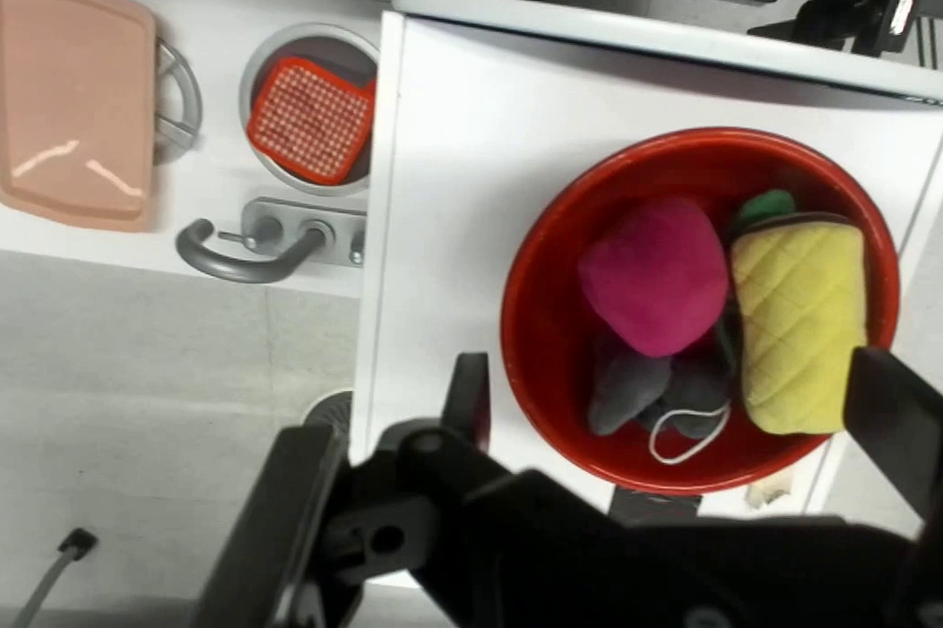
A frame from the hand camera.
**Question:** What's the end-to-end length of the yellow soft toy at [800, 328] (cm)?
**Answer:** roughly 7.9 cm

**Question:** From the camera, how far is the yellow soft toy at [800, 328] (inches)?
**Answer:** roughly 9.4 in

